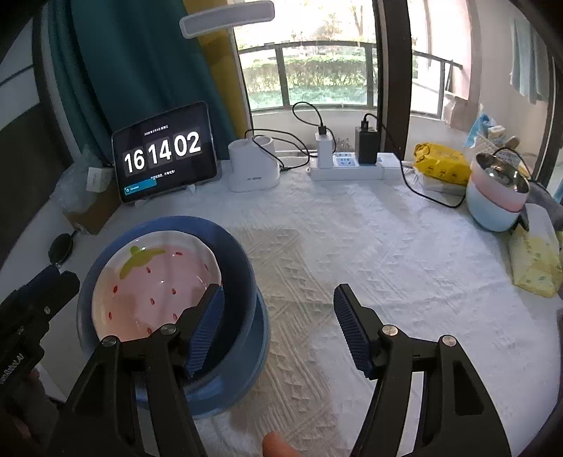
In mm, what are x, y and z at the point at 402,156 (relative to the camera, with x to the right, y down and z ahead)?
(330, -196, 488)

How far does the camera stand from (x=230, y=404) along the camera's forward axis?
13.2 cm

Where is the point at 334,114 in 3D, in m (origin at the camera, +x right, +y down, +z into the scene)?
(0.481, -0.990, 1.623)

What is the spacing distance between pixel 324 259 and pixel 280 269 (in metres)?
0.057

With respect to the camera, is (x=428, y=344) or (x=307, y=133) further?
(x=307, y=133)

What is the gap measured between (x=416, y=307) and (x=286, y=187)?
29.2 cm

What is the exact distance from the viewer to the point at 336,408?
0.141m

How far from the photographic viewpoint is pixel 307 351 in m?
0.189

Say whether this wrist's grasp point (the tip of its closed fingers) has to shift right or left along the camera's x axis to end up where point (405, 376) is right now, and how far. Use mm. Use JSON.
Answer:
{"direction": "right", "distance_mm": 40}

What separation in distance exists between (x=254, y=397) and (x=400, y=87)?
0.618 m

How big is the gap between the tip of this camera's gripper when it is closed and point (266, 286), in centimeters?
12.6

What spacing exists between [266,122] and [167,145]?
1512 millimetres

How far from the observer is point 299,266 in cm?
26.6

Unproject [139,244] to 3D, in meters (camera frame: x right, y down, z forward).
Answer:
(-0.132, 0.014, 0.176)

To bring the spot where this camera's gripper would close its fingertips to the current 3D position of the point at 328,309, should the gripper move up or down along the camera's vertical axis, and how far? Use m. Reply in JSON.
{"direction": "down", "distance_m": 0.050}

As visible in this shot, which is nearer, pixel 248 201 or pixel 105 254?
pixel 105 254

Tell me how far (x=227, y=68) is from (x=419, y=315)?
49.3 cm

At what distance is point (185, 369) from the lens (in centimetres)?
6.1

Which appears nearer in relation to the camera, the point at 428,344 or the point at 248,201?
the point at 428,344

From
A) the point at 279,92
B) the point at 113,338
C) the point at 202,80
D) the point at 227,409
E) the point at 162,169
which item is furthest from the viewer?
the point at 279,92

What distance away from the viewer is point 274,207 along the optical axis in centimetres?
35.5

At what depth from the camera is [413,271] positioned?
232 millimetres

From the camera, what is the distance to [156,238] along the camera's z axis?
18.1 centimetres

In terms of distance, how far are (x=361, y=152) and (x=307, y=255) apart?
228 millimetres

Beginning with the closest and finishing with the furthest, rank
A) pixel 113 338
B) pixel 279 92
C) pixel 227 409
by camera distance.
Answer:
pixel 113 338 < pixel 227 409 < pixel 279 92

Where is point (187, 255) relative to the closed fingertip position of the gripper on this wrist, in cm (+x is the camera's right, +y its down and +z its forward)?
(-8.2, -1.4, 5.1)

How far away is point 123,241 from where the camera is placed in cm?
17.5
